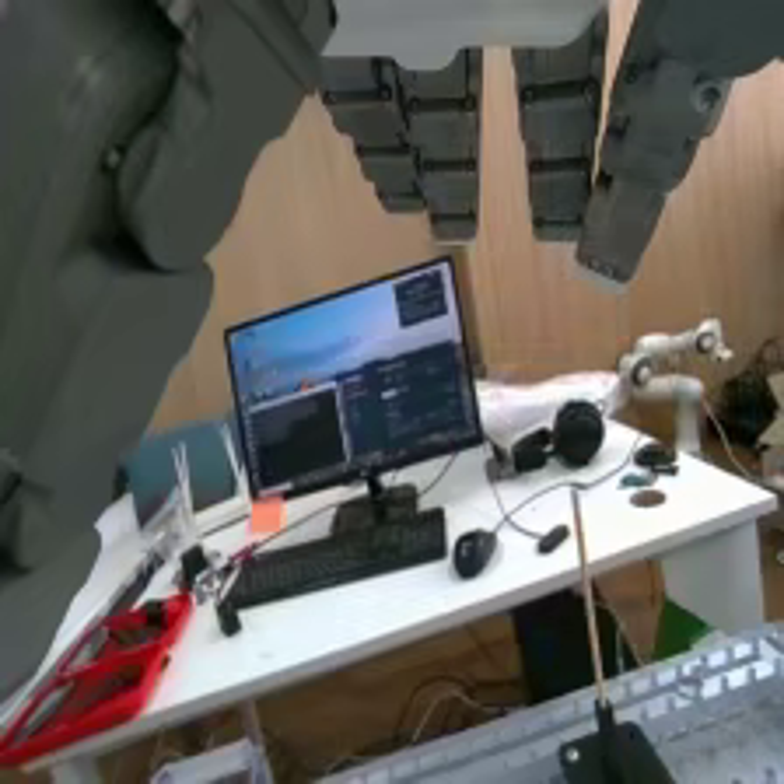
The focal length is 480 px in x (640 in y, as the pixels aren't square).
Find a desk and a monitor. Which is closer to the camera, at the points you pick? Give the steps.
Desk: pixel (386, 603), depth: about 78.6 cm
Monitor: pixel (358, 376), depth: about 107.8 cm
Compare the depths: 78.6 < 107.8
Closer: desk
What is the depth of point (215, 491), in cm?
241.9
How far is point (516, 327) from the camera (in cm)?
256.4
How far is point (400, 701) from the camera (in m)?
1.740
